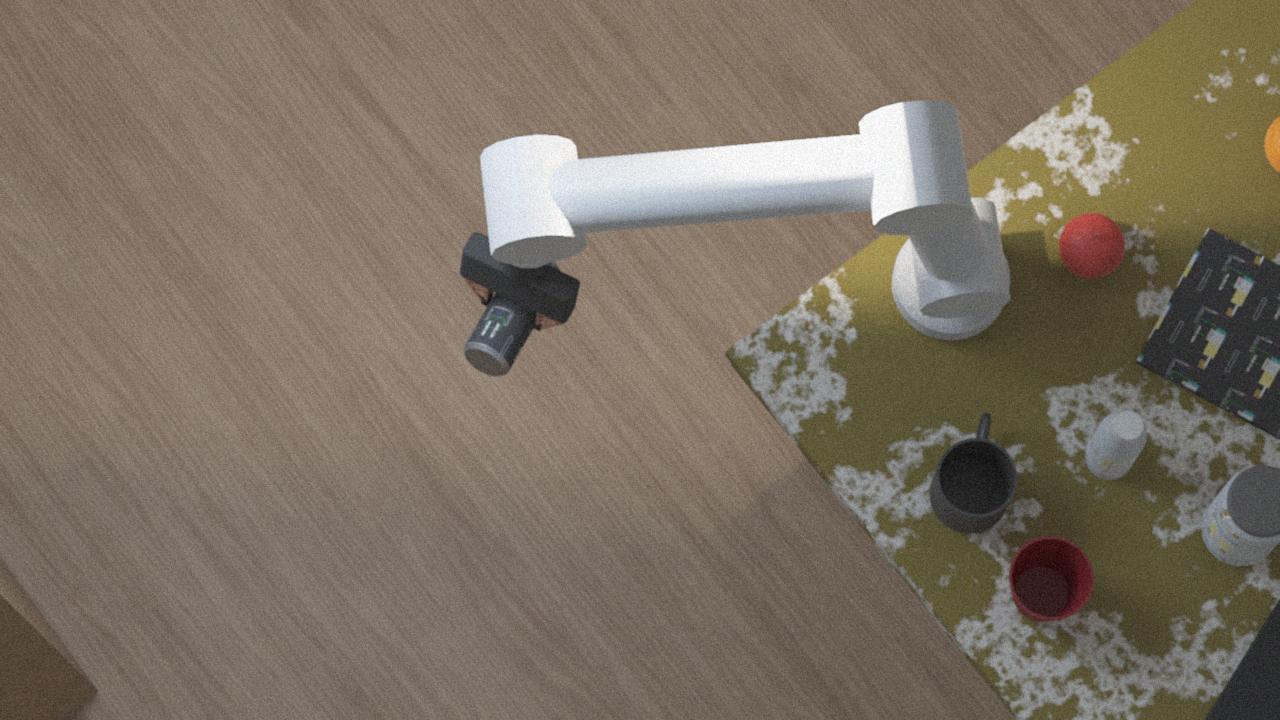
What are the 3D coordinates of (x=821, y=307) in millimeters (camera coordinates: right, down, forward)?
(194, -56, 3439)

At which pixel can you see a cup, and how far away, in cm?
(1050, 579), 336.0 cm

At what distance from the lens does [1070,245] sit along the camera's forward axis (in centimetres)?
340.1

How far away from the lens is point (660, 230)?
13.637 ft

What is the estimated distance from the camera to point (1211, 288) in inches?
135.27

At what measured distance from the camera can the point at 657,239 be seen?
415.4 cm

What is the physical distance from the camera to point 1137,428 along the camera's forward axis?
3261 mm

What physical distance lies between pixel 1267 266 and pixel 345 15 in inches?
53.77

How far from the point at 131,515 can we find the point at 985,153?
46.86 inches

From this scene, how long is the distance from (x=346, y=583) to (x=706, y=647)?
0.458 metres

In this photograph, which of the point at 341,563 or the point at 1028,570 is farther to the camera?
the point at 341,563

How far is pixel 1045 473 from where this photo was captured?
3393mm

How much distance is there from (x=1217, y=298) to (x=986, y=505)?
1.107ft

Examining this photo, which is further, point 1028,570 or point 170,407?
point 170,407

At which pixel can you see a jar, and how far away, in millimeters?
[1245, 517], 3229 millimeters

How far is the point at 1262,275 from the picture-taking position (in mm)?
3440

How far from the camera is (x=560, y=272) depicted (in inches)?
128.65

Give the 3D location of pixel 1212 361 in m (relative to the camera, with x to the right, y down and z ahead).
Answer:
(0.607, 0.002, 3.415)

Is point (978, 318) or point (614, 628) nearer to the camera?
point (978, 318)
